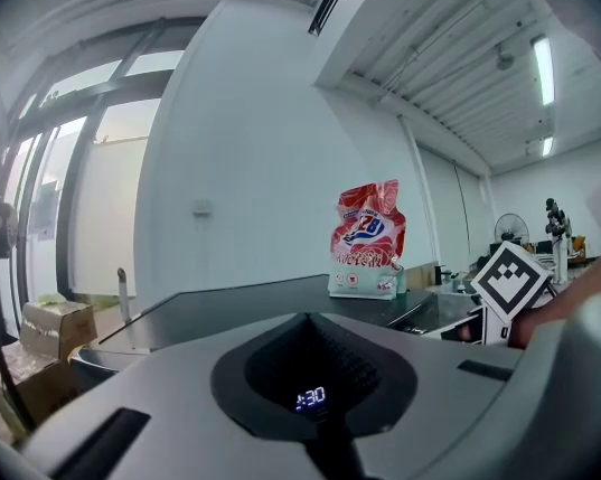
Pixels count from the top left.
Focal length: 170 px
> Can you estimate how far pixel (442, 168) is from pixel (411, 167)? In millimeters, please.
1434
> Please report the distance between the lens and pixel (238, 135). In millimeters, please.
939
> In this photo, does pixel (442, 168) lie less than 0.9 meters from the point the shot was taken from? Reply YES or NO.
NO
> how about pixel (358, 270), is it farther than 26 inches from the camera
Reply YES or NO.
NO
